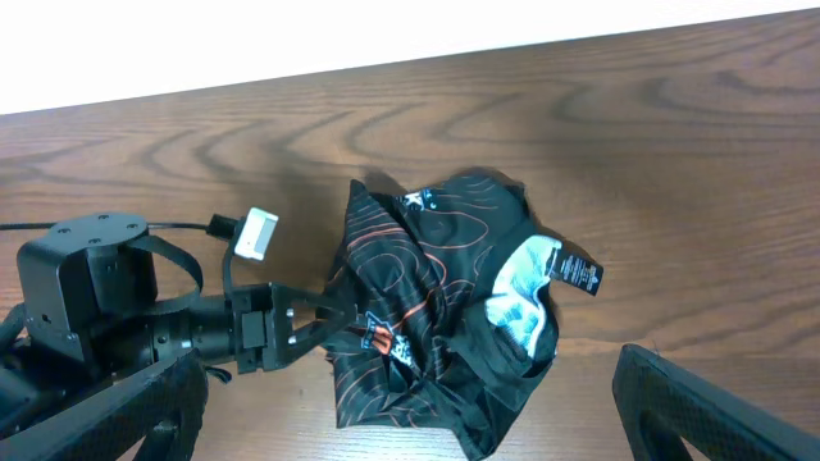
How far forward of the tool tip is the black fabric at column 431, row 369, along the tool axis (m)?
About 0.223 meters
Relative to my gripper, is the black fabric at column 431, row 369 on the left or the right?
Right
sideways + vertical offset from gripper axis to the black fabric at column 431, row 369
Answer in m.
Right 0.021 meters, down 0.206 meters
